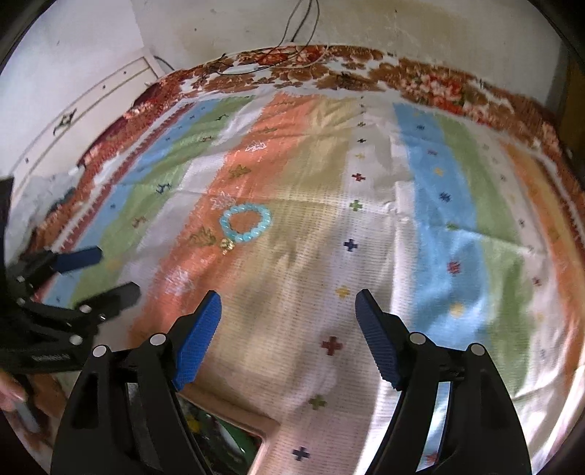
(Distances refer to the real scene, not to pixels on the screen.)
The Euclidean distance from pixel (279,250) to pixel (314,352) measures 12.3 centimeters.
Comparing pixel (431,178) and pixel (332,57), the smaller distance from the camera belongs to pixel (431,178).
Looking at pixel (421,84) and pixel (279,250), the camera sits closer to pixel (279,250).
The range from the camera to pixel (464,202) is 27.4 centimeters.
Measured from the camera, pixel (316,83) is 56.7 centimeters away.
The scene depth at pixel (314,352) is 19.9 centimeters.
